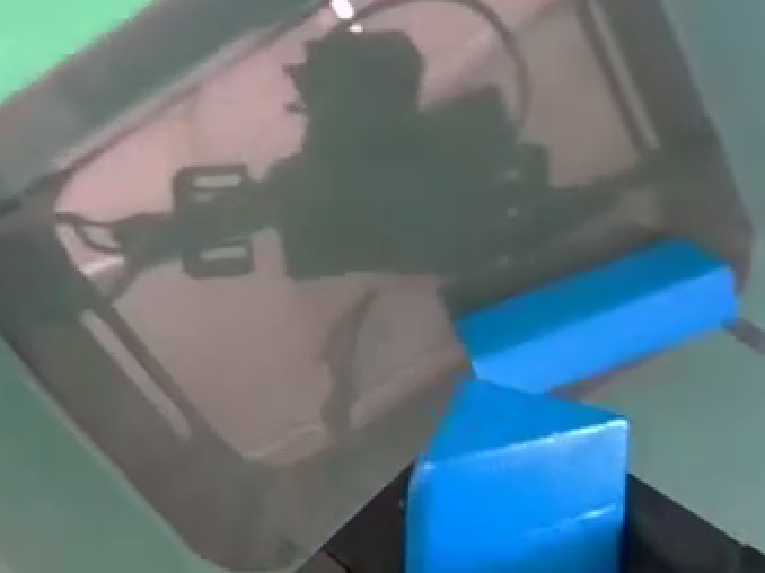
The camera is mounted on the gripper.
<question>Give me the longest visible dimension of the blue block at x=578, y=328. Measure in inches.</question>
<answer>2.6</answer>
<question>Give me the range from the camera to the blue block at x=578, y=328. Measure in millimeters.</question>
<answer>178</answer>
